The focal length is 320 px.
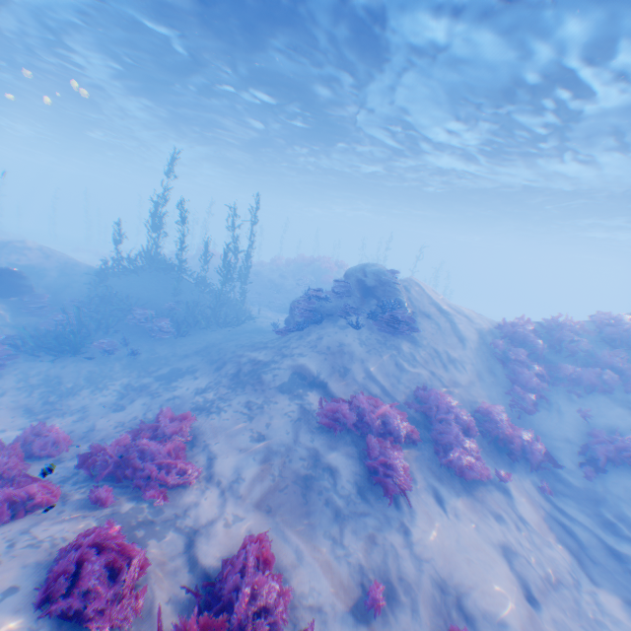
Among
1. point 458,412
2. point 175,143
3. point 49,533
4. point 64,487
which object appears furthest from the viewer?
point 175,143

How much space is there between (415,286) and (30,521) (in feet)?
45.0

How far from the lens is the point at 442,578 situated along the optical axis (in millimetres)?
5711

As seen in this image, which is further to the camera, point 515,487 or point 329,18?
point 329,18

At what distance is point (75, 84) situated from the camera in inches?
716

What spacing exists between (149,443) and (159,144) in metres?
35.2

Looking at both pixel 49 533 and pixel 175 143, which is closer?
pixel 49 533

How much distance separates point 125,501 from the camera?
562 cm

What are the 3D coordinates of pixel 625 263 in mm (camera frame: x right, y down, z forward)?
(58140, -9705, 59156)

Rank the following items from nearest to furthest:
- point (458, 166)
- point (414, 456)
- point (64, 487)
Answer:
point (64, 487) < point (414, 456) < point (458, 166)

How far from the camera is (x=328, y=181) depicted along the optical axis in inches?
1406

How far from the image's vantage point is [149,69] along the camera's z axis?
55.3 ft

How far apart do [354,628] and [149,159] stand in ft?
163

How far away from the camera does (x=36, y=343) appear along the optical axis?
41.0ft

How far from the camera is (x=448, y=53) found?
11531mm

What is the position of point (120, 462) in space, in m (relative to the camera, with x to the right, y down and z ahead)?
(-4.04, 3.06, 6.55)

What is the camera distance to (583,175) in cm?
2069

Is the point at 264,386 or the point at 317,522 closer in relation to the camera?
the point at 317,522

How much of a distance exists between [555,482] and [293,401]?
8.03 metres

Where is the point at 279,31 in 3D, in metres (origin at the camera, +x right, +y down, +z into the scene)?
(-1.36, -10.78, 11.95)

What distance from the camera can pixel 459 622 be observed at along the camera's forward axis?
515 cm

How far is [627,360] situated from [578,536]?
25.6ft

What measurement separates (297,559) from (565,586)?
581 centimetres
